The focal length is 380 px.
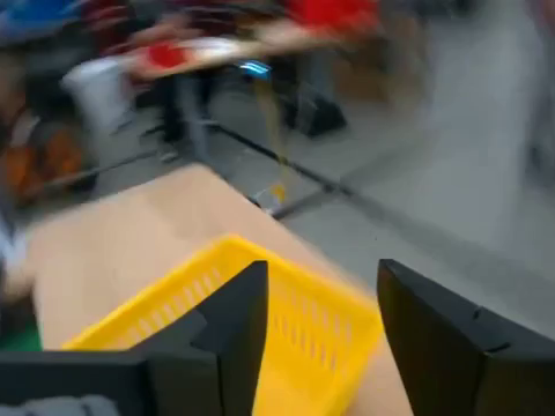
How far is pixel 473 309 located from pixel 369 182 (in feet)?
7.623

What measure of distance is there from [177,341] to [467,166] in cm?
270.3

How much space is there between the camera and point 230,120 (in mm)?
2983

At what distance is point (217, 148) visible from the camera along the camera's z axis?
275.2 centimetres

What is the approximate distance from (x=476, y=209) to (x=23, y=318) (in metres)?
2.076

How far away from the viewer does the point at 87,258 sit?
1.039 ft

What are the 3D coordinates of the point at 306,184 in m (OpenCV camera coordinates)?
(0.173, -0.138, 2.202)

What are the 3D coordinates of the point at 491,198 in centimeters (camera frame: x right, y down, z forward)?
(121.5, -5.6, 209.4)

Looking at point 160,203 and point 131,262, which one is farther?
point 160,203

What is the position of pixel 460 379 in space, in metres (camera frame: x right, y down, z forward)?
(0.032, 0.030, 0.065)

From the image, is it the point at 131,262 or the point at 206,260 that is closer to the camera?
the point at 206,260

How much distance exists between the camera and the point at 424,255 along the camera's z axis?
1.705 metres

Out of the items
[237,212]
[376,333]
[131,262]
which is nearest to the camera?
[376,333]

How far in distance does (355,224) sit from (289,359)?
1.767 m

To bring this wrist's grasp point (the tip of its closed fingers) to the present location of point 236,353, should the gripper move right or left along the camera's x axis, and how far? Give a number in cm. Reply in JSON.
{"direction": "left", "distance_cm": 2.1}

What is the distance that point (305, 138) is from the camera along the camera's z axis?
293.0 cm

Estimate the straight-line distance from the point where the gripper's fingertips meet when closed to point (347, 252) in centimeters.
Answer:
166.9

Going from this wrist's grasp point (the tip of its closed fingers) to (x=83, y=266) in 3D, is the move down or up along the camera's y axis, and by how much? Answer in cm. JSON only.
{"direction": "down", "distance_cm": 2.9}

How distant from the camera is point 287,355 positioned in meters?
0.205

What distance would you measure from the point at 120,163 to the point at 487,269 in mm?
2092

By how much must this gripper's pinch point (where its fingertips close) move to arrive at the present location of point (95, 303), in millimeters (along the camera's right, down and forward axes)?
(-142, 49, 160)

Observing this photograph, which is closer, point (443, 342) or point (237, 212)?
point (443, 342)

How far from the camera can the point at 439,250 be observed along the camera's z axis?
1.732m

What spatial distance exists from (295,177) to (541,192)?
1.423 m

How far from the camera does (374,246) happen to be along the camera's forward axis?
5.807 ft

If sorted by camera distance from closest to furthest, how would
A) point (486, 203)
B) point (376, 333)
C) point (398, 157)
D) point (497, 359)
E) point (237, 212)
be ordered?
point (497, 359), point (376, 333), point (237, 212), point (486, 203), point (398, 157)

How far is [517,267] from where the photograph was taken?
160.7 centimetres
